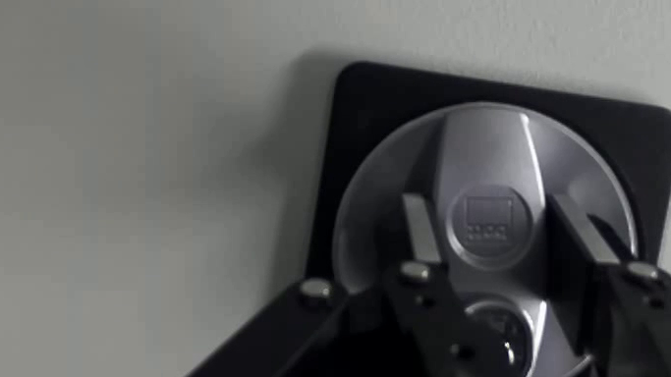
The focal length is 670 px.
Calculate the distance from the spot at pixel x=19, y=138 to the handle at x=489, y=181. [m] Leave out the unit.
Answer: 0.147
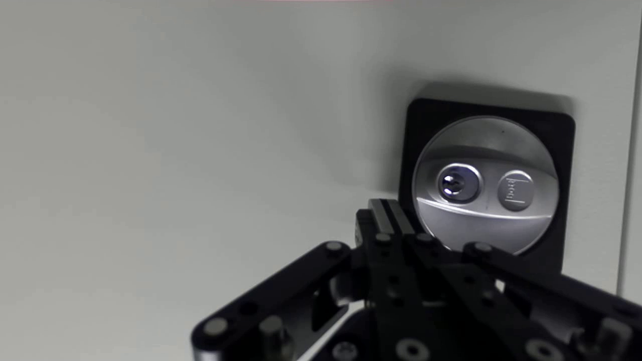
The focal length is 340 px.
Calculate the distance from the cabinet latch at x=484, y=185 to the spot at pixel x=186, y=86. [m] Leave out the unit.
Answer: 0.167
